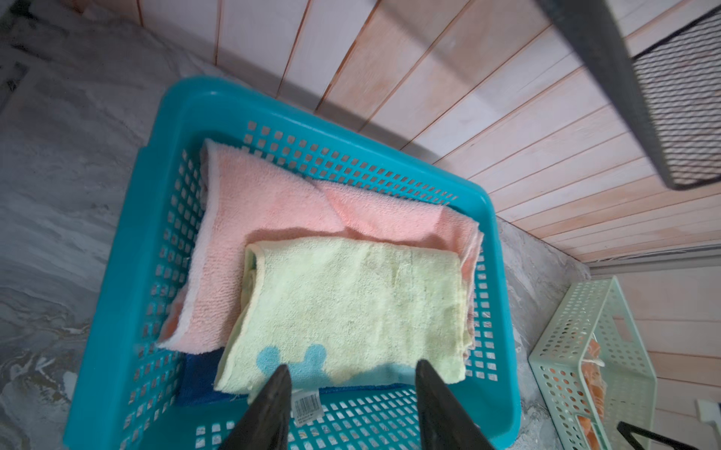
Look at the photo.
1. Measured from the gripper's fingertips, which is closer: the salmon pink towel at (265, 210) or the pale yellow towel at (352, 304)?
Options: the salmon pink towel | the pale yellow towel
the salmon pink towel
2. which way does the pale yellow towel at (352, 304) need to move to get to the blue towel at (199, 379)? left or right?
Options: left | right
left
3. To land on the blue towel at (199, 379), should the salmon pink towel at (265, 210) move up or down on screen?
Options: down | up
down
